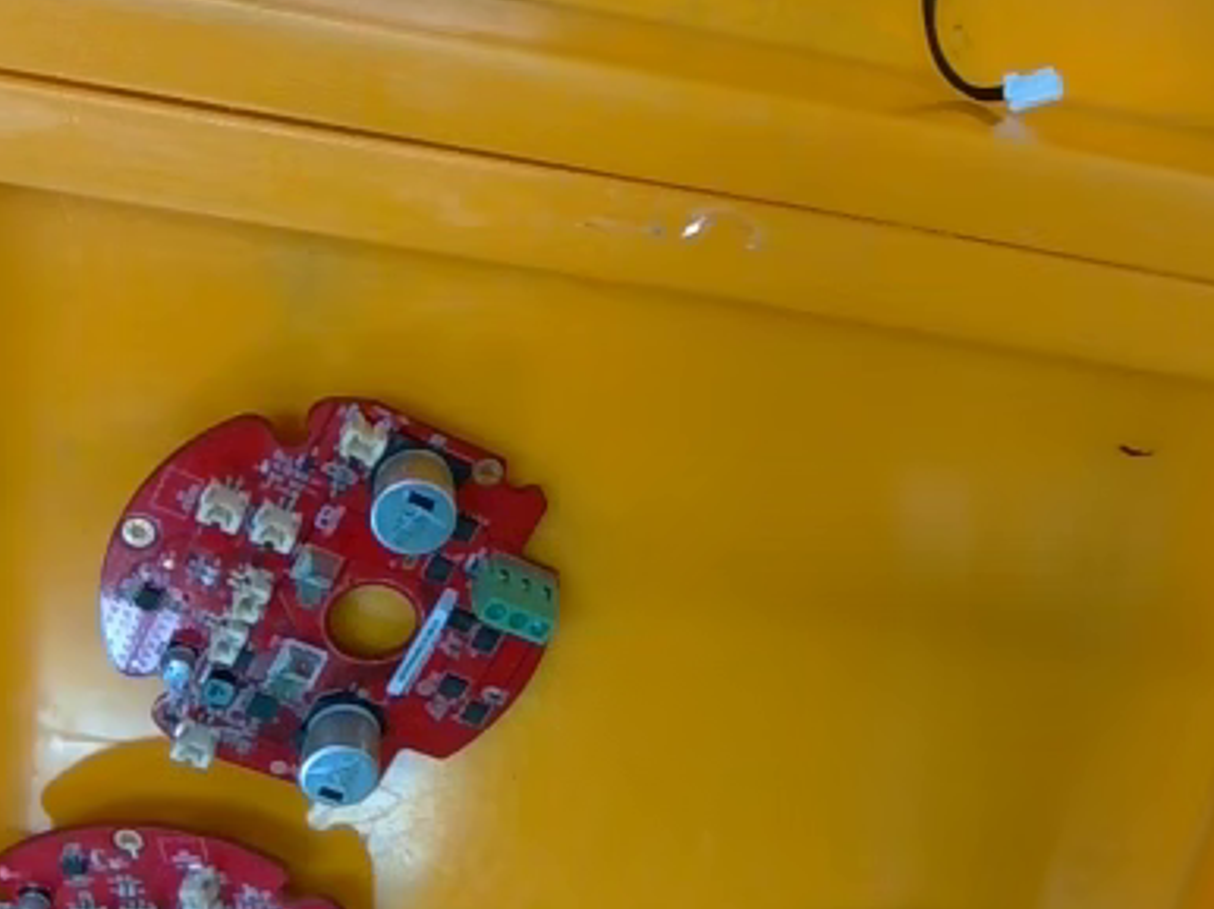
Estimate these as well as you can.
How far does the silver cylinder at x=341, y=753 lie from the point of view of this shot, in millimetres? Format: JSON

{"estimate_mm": 253}

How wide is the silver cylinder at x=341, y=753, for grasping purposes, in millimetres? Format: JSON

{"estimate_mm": 15}

